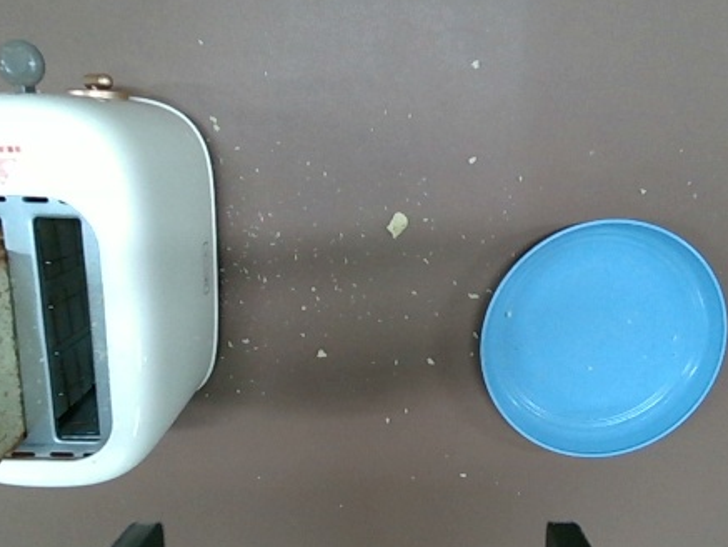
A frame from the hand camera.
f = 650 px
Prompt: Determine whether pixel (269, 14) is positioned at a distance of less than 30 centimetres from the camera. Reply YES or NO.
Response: NO

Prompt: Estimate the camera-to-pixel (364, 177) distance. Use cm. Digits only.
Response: 49.9

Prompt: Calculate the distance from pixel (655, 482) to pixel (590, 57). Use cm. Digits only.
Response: 36.7

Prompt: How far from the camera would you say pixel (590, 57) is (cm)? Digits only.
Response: 47.6

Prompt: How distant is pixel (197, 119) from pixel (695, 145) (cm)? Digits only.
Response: 38.2

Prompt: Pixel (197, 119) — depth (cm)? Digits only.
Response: 49.0

